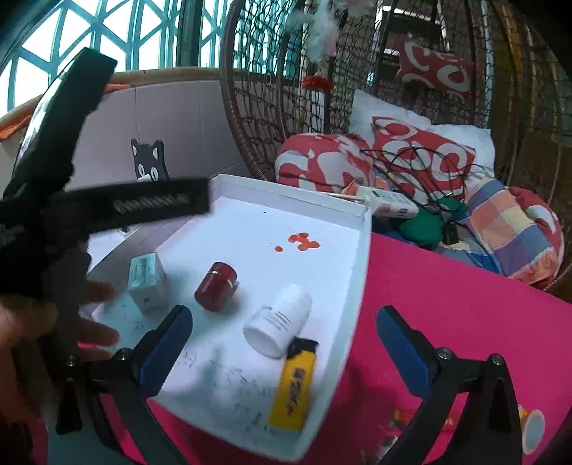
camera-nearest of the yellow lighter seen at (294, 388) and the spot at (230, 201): The yellow lighter seen at (294, 388).
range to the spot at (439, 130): 57.7 centimeters.
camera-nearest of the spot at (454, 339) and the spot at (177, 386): The spot at (177, 386).
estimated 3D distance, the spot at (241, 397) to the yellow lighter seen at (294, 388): 4.2 centimeters.
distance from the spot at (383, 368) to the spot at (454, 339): 9.7 centimeters.
